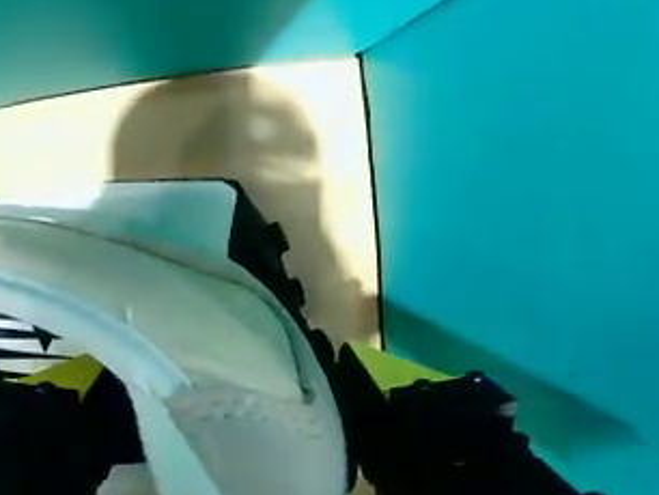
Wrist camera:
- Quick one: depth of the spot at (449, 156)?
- 11.4 cm
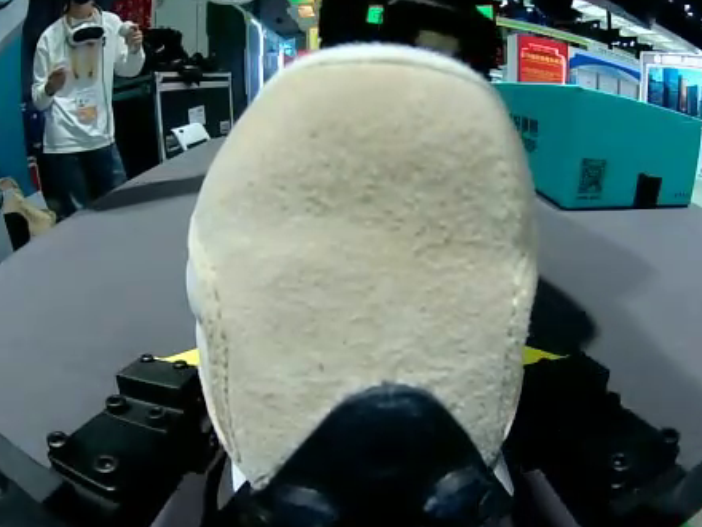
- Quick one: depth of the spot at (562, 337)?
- 15.7 cm
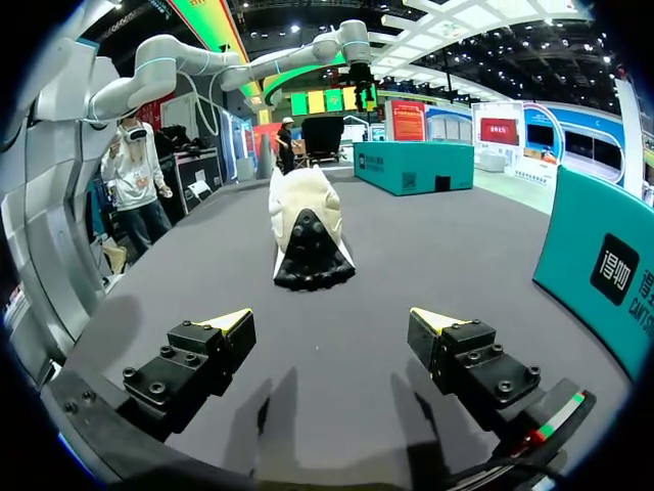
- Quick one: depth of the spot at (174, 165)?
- 160.3 cm
